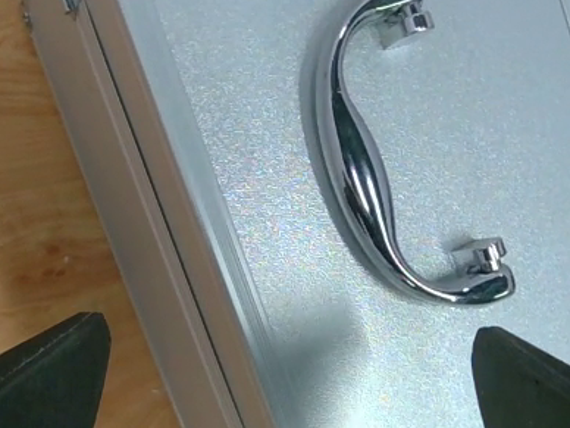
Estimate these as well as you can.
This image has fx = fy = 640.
**am i right that point x=152, y=341 is further from camera than point x=257, y=83
Reply YES or NO.**
YES

**How far is it from point x=273, y=163 over to point x=118, y=346? Give it in inches. A rough figure will do.**
~7 in

**If I drew a straight line from point x=197, y=133 to point x=152, y=341, how long would it be? Give it in inches. A rough figure will do.**
~6 in

**Depth of point x=273, y=163 from the viewer? Give it in inches. A rough figure will do.**
~7 in

**Camera-to-point x=118, y=346 range? Give it in inches. A rough figure will do.**
~12 in

**Find the depth of point x=287, y=177. Give it in inches. A rough figure will do.**
~7 in

**Tell me how far into the scene point x=244, y=49 sits, measured from the camera. Give it in inches. A rough figure will do.**
~7 in

